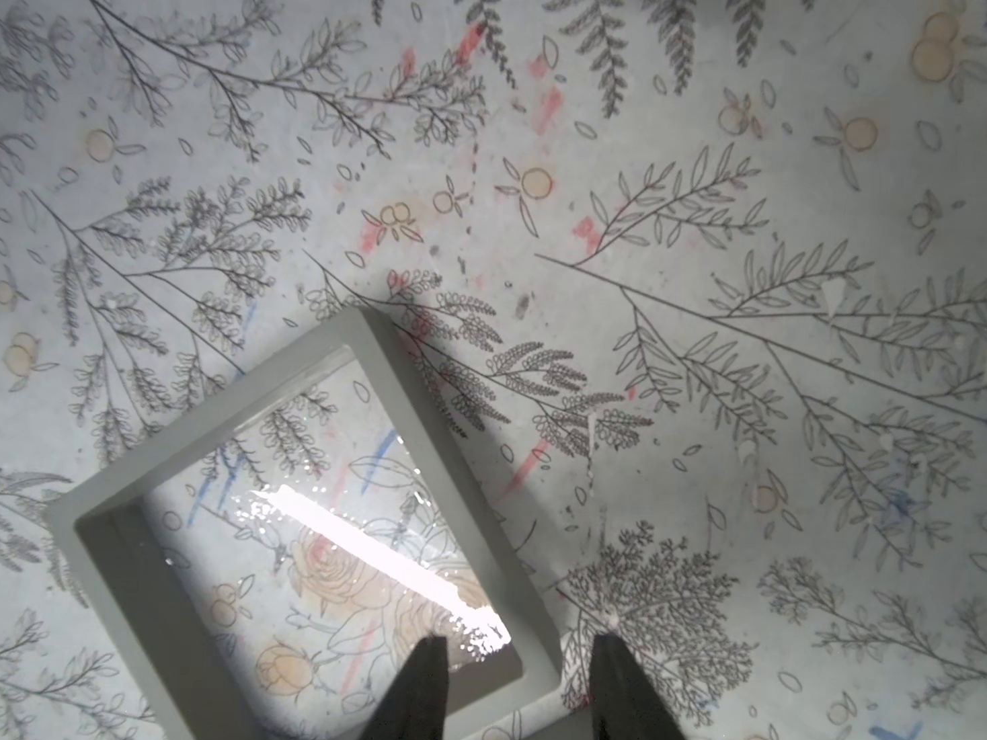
<question>In this wrist-cam shot, is the grey brooch box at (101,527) on the left or the right side of the fingers?</question>
<answer>Left.</answer>
